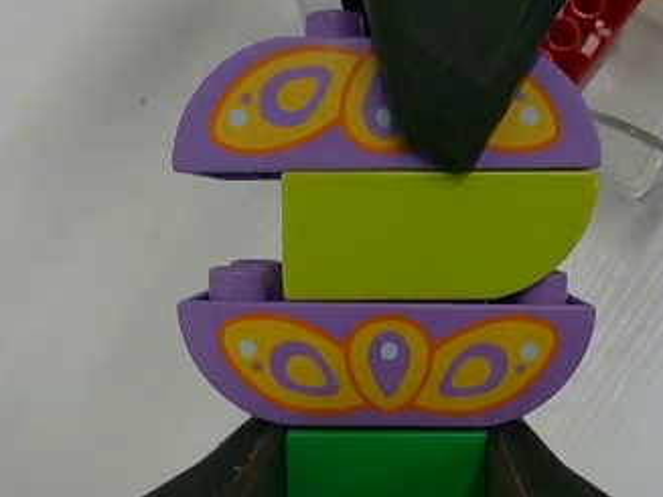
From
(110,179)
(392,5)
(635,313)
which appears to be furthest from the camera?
(110,179)

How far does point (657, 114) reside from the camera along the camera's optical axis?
1.012ft

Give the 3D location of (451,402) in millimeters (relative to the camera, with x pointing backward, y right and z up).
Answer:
(-118, 18, -23)

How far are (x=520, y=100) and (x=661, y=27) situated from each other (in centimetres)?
23.7

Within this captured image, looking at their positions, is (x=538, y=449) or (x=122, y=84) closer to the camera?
(x=538, y=449)

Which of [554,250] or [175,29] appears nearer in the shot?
[554,250]

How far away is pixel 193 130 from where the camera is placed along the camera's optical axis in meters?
0.121

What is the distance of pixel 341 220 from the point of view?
0.387 feet

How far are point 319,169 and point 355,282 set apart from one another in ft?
0.057

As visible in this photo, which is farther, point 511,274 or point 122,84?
point 122,84

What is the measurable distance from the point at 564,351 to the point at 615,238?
7.95 inches

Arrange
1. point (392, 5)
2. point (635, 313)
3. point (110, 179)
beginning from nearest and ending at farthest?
1. point (392, 5)
2. point (635, 313)
3. point (110, 179)

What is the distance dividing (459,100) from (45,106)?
0.260m

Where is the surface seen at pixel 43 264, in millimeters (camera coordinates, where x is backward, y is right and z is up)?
(-321, -110, -7)

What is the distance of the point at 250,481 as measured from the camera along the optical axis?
10.3cm

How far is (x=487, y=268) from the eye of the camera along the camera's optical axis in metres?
0.115

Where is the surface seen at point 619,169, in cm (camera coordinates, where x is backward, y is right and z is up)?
(-30.6, 11.4, 3.1)

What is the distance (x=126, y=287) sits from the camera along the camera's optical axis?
0.316 metres

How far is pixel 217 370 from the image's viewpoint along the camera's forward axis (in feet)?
0.401

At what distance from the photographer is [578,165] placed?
113 mm

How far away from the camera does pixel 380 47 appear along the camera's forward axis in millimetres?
110

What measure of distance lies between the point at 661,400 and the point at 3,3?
30.3 cm

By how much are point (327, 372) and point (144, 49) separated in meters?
0.245
